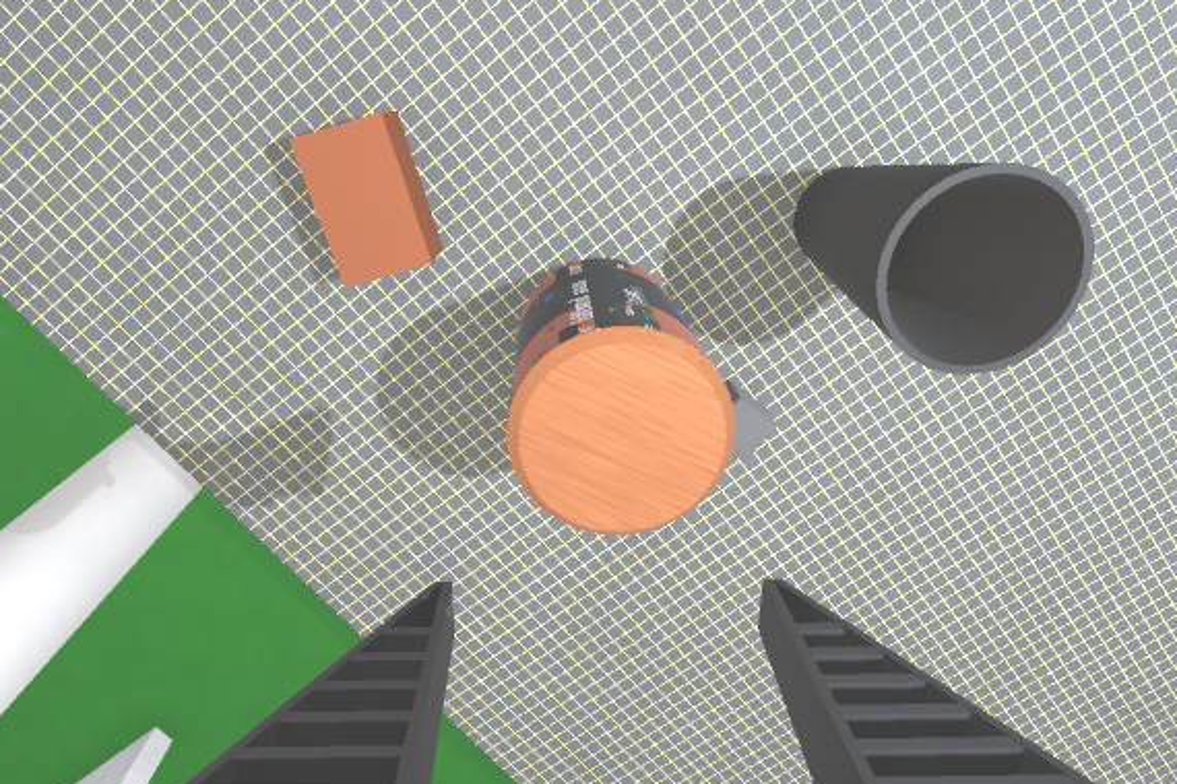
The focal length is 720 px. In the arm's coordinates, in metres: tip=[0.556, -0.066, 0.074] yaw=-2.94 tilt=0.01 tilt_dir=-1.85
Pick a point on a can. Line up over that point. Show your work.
Can: at (614, 403)
Where the gripper would land: (579, 382)
Offset right in the picture: about 0.011 m
Offset up in the picture: about -0.007 m
Picture right, in the arm's axes = (cos(yaw), sin(yaw)) = (cos(-2.94), sin(-2.94)) = (-0.980, -0.200)
Picture up, in the arm's axes = (-sin(yaw), cos(yaw)) = (0.200, -0.980)
Move = offset right * picture right + offset up * picture up = 0.011 * (-0.980, -0.200) + (-0.007) * (0.200, -0.980) = (-0.012, 0.005) m
New position = tip + move = (0.556, -0.066) + (-0.012, 0.005) = (0.544, -0.061) m
Distance to move = sqrt((-0.012)^2 + 0.005^2) = 0.013 m
Lined up before moving (within 0.02 m)? 0.013 < 0.02, so yes
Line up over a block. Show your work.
Block: at (368, 197)
Where the gripper would land: (579, 382)
Offset right in the picture: about -0.079 m
Offset up in the picture: about 0.047 m
Picture right, in the arm's axes = (cos(yaw), sin(yaw)) = (cos(-2.94), sin(-2.94)) = (-0.980, -0.200)
Picture up, in the arm's axes = (-sin(yaw), cos(yaw)) = (0.200, -0.980)
Move = offset right * picture right + offset up * picture up = -0.079 * (-0.980, -0.200) + 0.047 * (0.200, -0.980) = (0.087, -0.030) m
New position = tip + move = (0.556, -0.066) + (0.087, -0.030) = (0.643, -0.096) m
Distance to move = sqrt(0.087^2 + (-0.030)^2) = 0.092 m
Lined up before moving (within 0.02 m)? 0.092 >= 0.02, so no
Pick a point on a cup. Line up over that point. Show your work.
Cup: at (952, 256)
Where the gripper would land: (579, 382)
Offset right in the picture: about 0.145 m
Offset up in the picture: about 0.026 m
Picture right, in the arm's axes = (cos(yaw), sin(yaw)) = (cos(-2.94), sin(-2.94)) = (-0.980, -0.200)
Picture up, in the arm's axes = (-sin(yaw), cos(yaw)) = (0.200, -0.980)
Move = offset right * picture right + offset up * picture up = 0.145 * (-0.980, -0.200) + 0.026 * (0.200, -0.980) = (-0.137, -0.054) m
New position = tip + move = (0.556, -0.066) + (-0.137, -0.054) = (0.419, -0.120) m
Distance to move = sqrt((-0.137)^2 + (-0.054)^2) = 0.147 m
Lined up before moving (within 0.02 m)? 0.147 >= 0.02, so no
